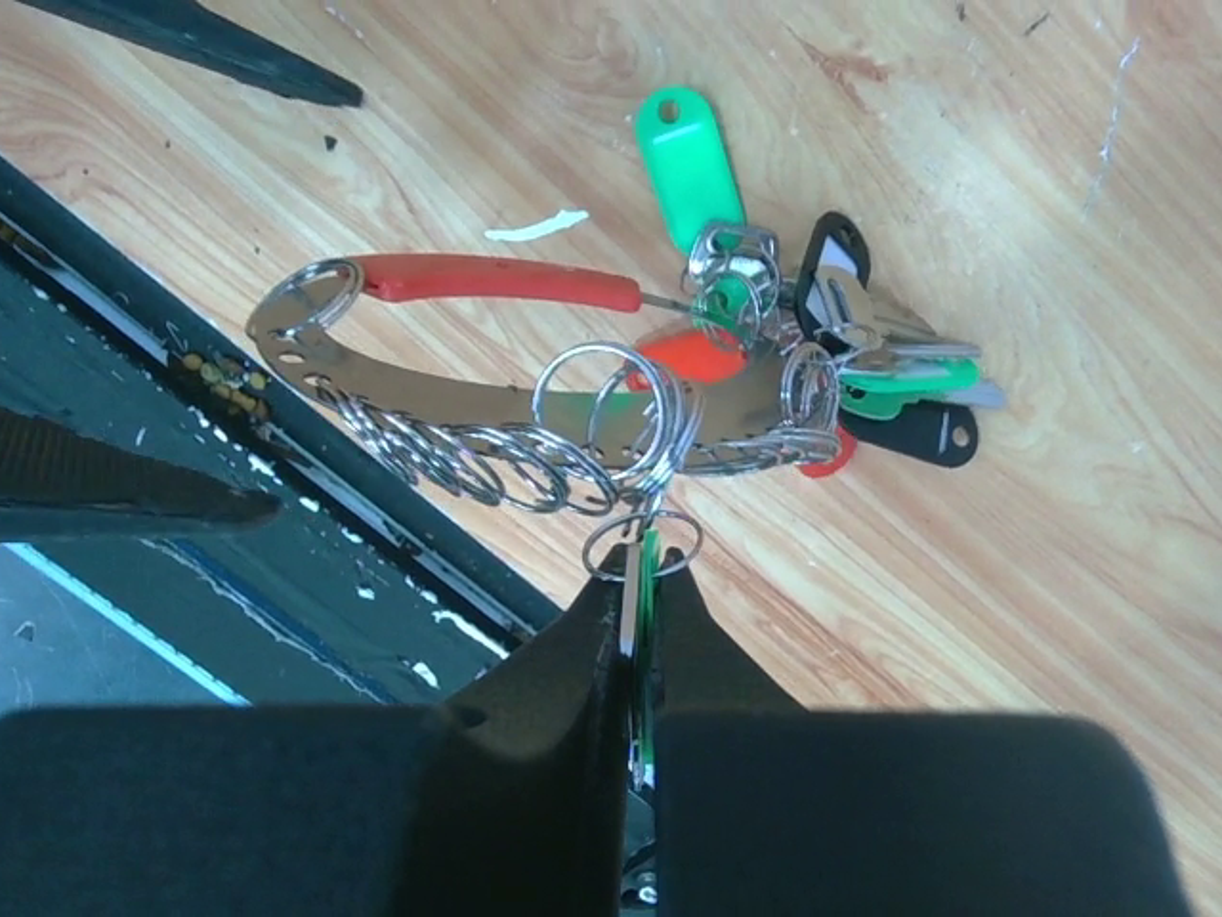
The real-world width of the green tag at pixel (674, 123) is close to 0.022 meters.
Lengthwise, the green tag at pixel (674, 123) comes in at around 0.038 meters.
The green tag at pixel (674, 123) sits 0.226 meters from the camera.
